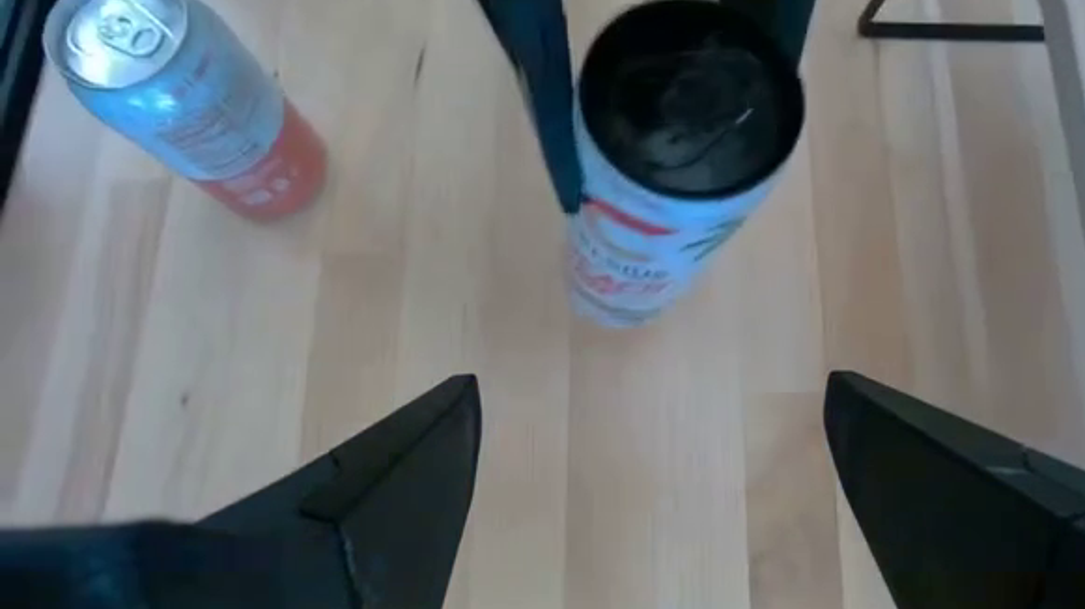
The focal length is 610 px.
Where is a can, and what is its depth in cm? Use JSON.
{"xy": [155, 64], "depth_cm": 23.7}
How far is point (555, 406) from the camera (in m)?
0.33
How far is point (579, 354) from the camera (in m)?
0.33
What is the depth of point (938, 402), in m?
0.33
